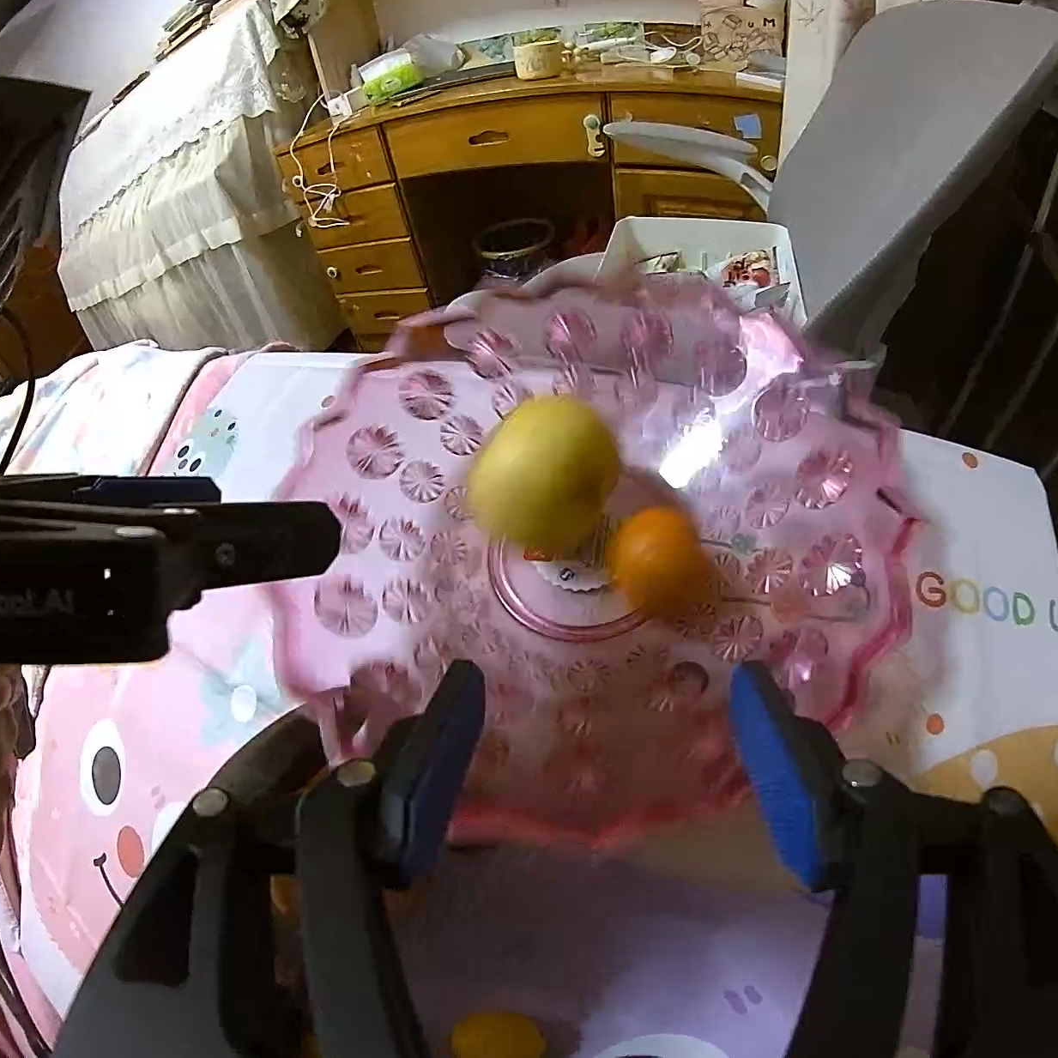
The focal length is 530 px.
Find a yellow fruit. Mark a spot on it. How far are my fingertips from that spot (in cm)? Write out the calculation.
Where the fingertips would meet: pixel (611, 678), depth ≈ 12.9 cm
Yellow fruit: pixel (545, 474), depth ≈ 20.4 cm
Ahead = object depth - fingertip depth = 20.4 - 12.9 = 7.5 cm
Right of the fingertips ≈ -2.5 cm
Down from the fingertips ≈ -5.9 cm
Distance = √(ahead² + right² + down²) = √(7.5² + (-2.5)² + (-5.9)²) = 9.9 cm
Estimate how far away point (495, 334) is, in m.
0.28
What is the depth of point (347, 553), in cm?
21.8
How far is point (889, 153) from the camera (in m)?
0.29
